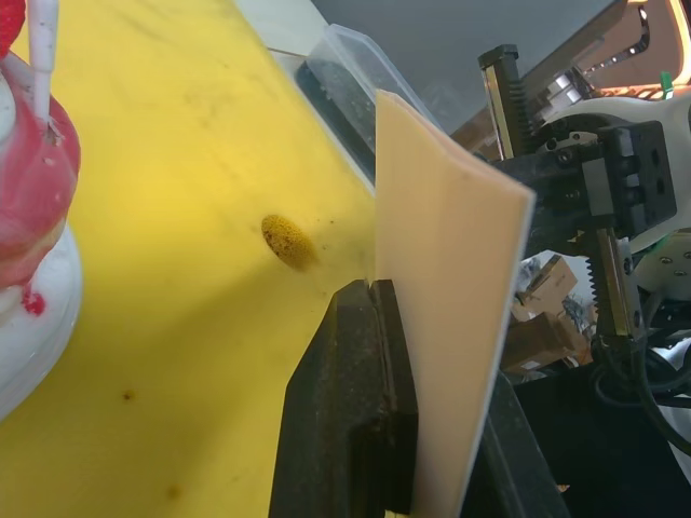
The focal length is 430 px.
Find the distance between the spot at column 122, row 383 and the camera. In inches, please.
Around 5.9 in.
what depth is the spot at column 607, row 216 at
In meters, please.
Around 0.132 m.
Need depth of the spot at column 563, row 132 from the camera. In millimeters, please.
Around 152 mm.
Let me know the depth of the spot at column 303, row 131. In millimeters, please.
Around 358 mm.
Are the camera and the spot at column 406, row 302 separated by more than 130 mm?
No.
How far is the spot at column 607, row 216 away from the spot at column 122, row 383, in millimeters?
Around 171 mm.
